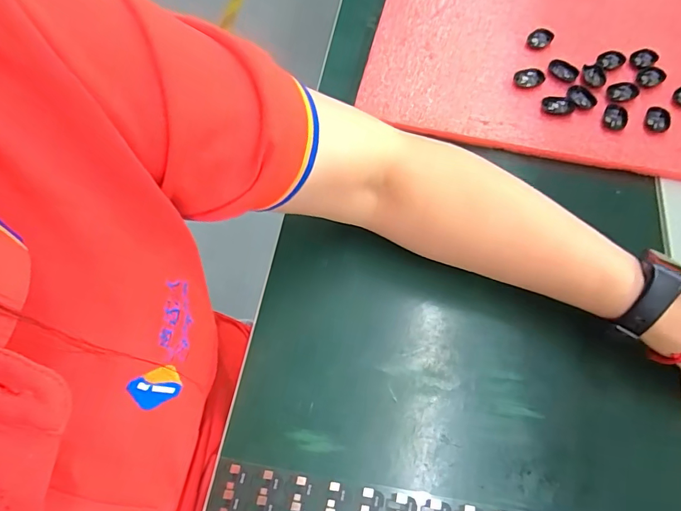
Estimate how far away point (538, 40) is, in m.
0.41
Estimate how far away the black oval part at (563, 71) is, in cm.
39.3
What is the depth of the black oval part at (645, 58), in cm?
40.2
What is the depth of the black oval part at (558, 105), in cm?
37.9
